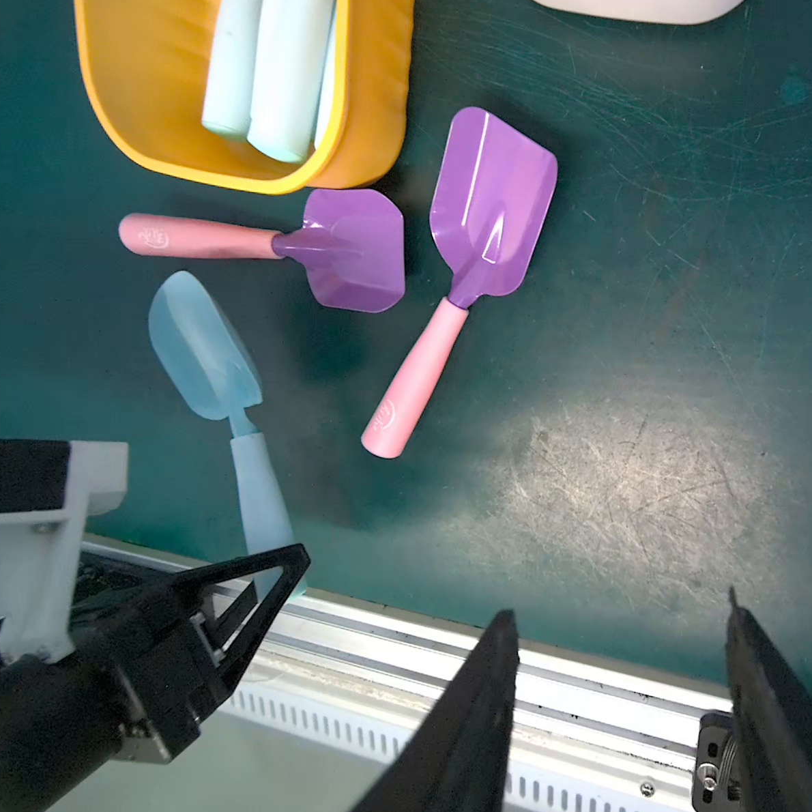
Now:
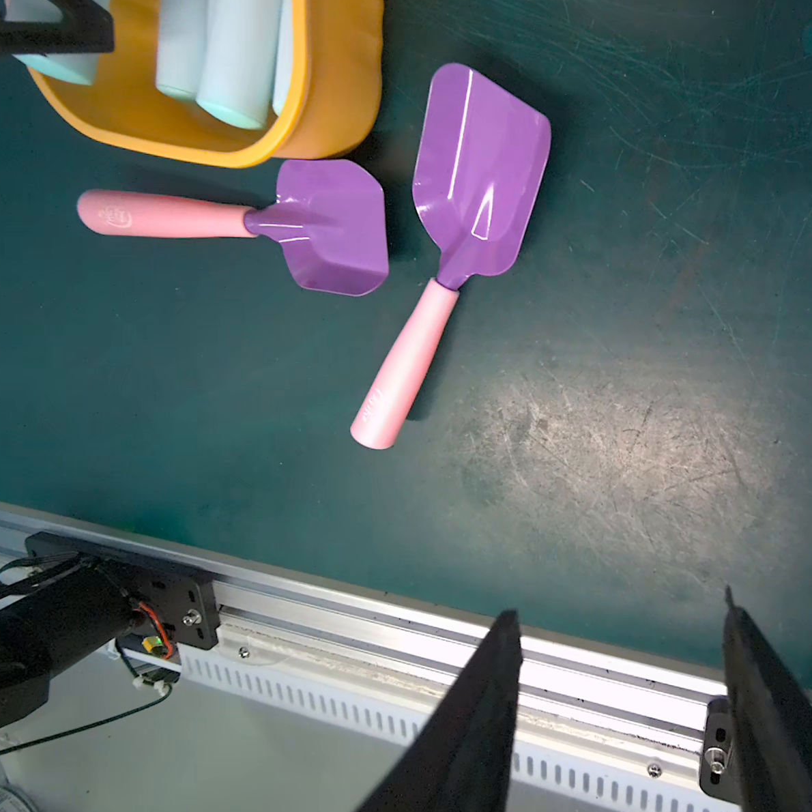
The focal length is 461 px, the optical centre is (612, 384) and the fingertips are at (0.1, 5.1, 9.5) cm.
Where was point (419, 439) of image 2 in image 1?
[425, 450]
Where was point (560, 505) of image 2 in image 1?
[558, 515]
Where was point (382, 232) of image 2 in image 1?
[400, 255]
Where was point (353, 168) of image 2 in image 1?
[377, 197]
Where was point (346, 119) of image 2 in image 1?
[373, 153]
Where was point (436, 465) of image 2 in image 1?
[440, 476]
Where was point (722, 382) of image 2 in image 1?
[712, 397]
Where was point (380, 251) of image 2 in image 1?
[397, 272]
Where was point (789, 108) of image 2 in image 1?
[769, 150]
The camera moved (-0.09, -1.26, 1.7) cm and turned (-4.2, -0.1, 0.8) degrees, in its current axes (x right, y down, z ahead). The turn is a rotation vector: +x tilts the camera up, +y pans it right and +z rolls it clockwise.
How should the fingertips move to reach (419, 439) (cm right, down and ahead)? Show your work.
Same point in image 1: (425, 450)
Lens distortion: small
Without the rotation = (425, 450) rotated by (4.2, 0.1, -0.8) degrees = (428, 418)
Parallax in y = 418 - 439 = -21 px
Pixels from centre = 418 - 384 = 34 px
Depth = (focal length * move down - pixels from centre * move ahead) / parallax = (461 * (-1.26) - 34 * 1.7) / (-21) = (-580.86 - 57.8) / (-21) = -638.66 / (-21) = 30.4 cm
Right of the camera ~ -12.7 cm
Down from the camera ~ 3.4 cm
From the fingertips = (right, down, depth) - fingertips = (-12.7, 3.4, 30.4) - (0.1, 5.1, 9.5) = (-12.8, -1.7, 20.9) cm
If I closed now, would that point be between the fingertips? no
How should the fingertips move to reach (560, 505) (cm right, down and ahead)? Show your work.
Same point in image 1: (558, 515)
Lens distortion: small
Without the rotation = (558, 515) rotated by (4.2, 0.1, -0.8) degrees = (561, 480)
Parallax in y = 480 - 505 = -25 px
Pixels from centre = 480 - 384 = 96 px
Depth = (focal length * move down - pixels from centre * move ahead) / parallax = (461 * (-1.26) - 96 * 1.7) / (-25) = (-580.86 - 163.2) / (-25) = -744.06 / (-25) = 29.8 cm
Right of the camera ~ -3.4 cm
Down from the camera ~ 7.3 cm
From the fingertips = (right, down, depth) - fingertips = (-3.4, 7.3, 29.8) - (0.1, 5.1, 9.5) = (-3.5, 2.2, 20.3) cm
If I closed now, would that point be between the fingertips? no
